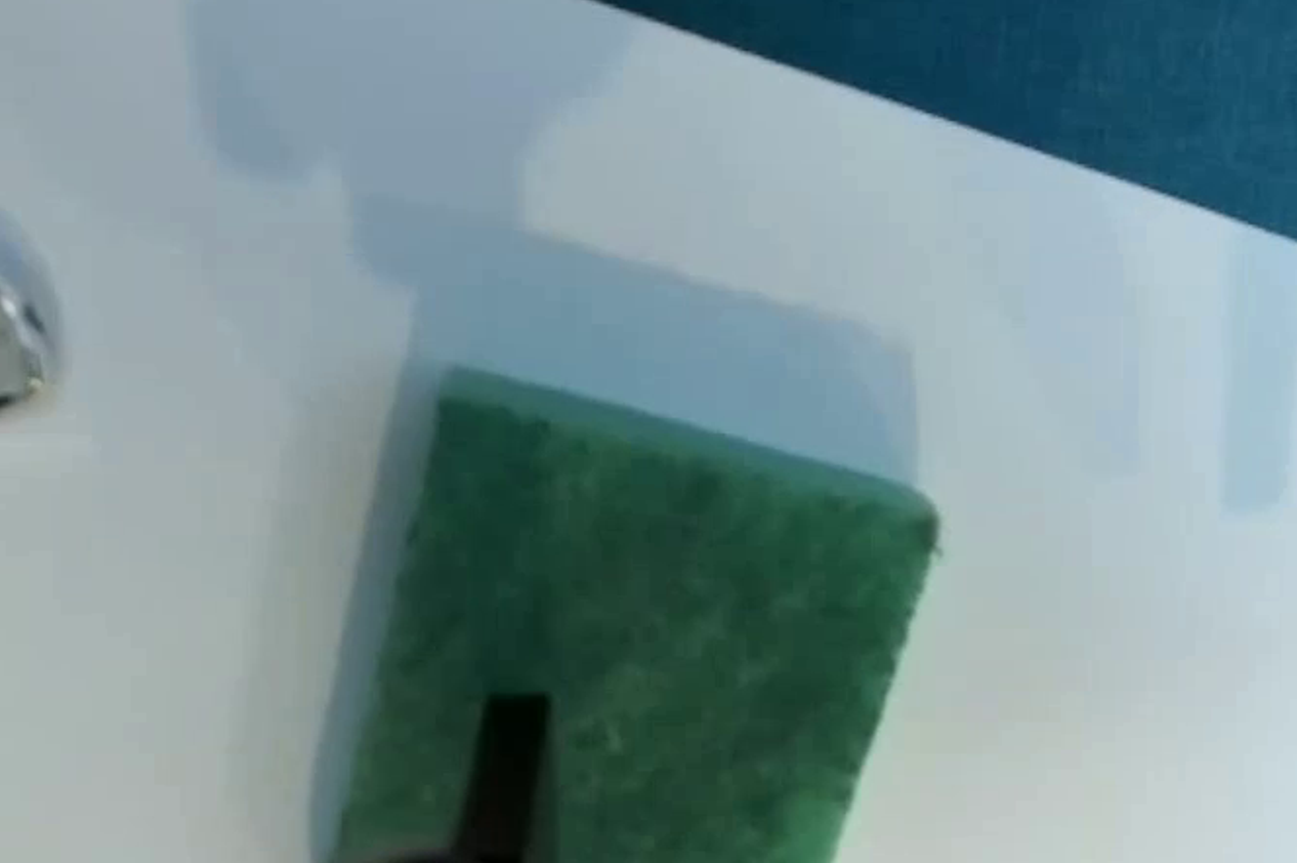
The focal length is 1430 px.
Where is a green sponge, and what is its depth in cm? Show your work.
Location: (659, 575)
Endpoints: (388, 627), (862, 758)
Size in pixels = √((862 - 388)² + (758 - 627)²) = 492 px
Actual size ≈ 5.9 cm
Depth = focal length · actual size / size in pixels = 1430 · 5.9 / 492 = 17.1 cm
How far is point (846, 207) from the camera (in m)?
0.178
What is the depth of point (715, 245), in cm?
17.8
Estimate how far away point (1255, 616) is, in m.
0.198
